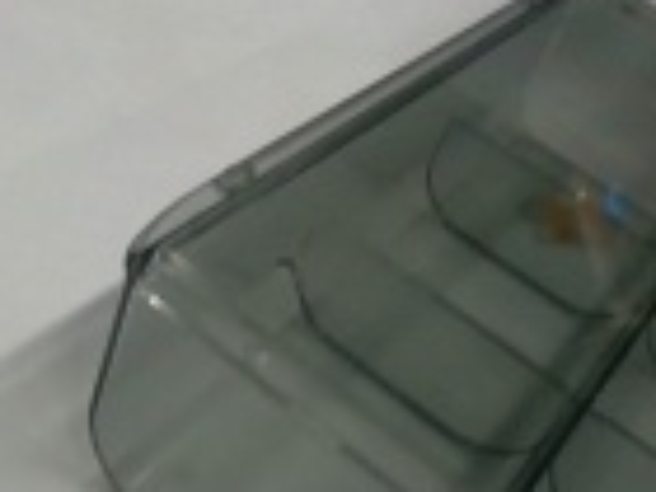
Prompt: Find the depth of the point at (470,456).
Response: About 0.198 meters

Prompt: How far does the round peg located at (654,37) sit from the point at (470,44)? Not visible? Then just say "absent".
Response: absent

Prompt: Locate the box and estimate the distance from the camera (m). Not visible? Then just say "absent".
Response: (499,428), 0.207 meters

Prompt: How much is the distance from the point at (410,49) to the point at (320,161)?
Response: About 0.151 meters

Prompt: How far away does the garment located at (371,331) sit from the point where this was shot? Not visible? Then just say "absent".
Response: absent

